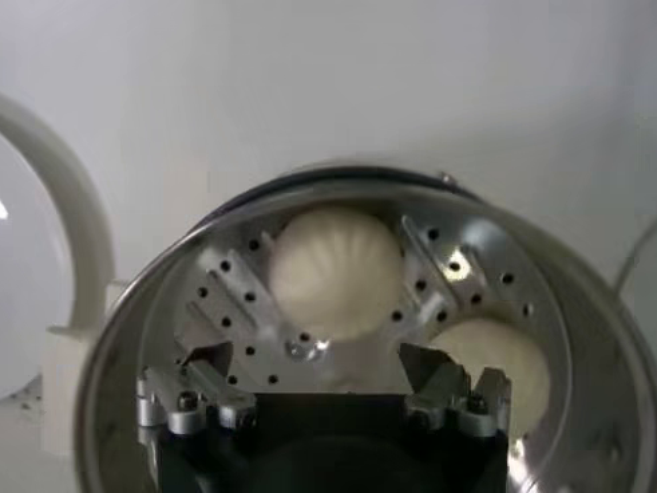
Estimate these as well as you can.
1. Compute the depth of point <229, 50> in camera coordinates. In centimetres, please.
about 37.1 centimeters
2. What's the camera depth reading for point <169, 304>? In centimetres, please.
about 27.3 centimeters
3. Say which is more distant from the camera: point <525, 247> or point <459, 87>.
point <459, 87>
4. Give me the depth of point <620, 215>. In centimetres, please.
about 41.6 centimeters
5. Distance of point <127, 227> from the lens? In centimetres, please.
about 40.8 centimeters
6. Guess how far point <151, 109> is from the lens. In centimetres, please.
about 38.1 centimeters
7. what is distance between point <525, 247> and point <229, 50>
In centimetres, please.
about 28.3 centimeters
